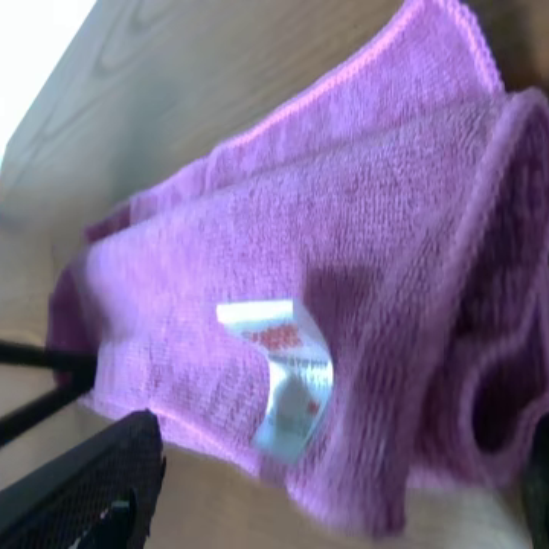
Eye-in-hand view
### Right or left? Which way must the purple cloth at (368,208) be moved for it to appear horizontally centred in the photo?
Left.

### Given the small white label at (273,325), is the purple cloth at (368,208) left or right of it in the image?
Right.

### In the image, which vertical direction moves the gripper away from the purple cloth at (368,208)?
Down.

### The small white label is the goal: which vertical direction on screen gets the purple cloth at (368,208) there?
Down.

